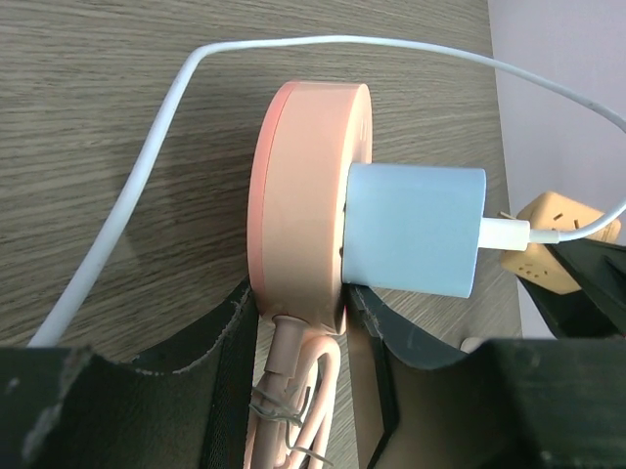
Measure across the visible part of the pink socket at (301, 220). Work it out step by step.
Actual size ≈ 7.7 cm
Edges: (285, 314), (325, 83)
Size in pixels = √((325 - 285)² + (314 - 83)²) = 234 px
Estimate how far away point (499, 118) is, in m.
0.428
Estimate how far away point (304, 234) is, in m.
0.113
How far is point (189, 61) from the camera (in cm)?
15.6
